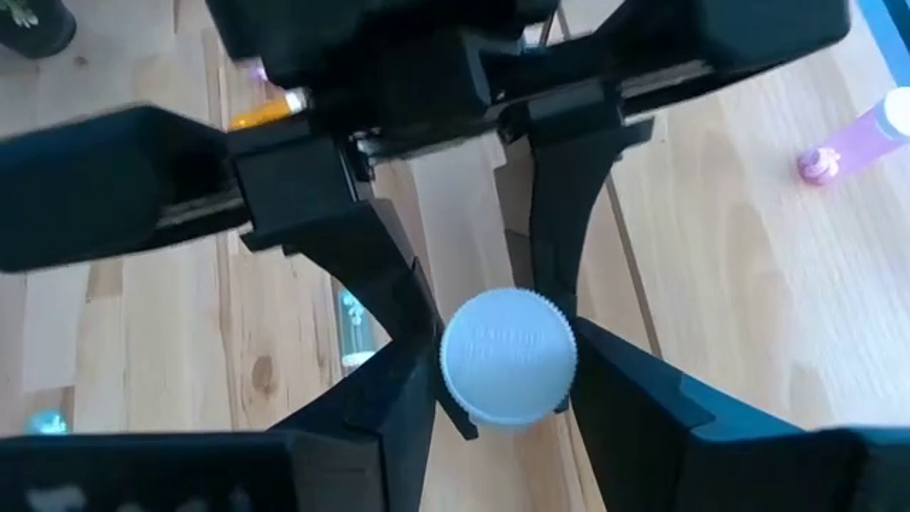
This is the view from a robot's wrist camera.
In OpenGL-style texture coordinates with v = 0 at the bottom of the image, which has the smaller v, the white cap seen at (506,353) or the pink bottle seen at (873,135)? -> the white cap
Which piece, left or right, would the white cap seen at (506,353) land in if the picture were sliced top to bottom at a point between the pink bottle seen at (873,135) and the white cap seen at (506,353)? -> left
Putting the white cap seen at (506,353) into the spot the pink bottle seen at (873,135) currently occupies means moving it which way in the image, right or left? -> right
If the gripper traveled in a straight line from the camera to each object, which trip would be shorter, the white cap seen at (506,353) or the pink bottle seen at (873,135)? -> the white cap
